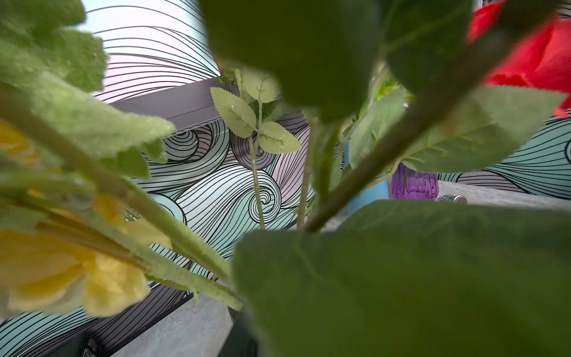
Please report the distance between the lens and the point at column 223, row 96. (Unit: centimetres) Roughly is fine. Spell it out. nineteen centimetres
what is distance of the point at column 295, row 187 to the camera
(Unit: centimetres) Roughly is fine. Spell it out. sixty-three centimetres
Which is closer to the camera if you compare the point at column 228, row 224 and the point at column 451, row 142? the point at column 451, row 142
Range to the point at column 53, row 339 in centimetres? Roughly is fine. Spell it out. thirty-seven centimetres
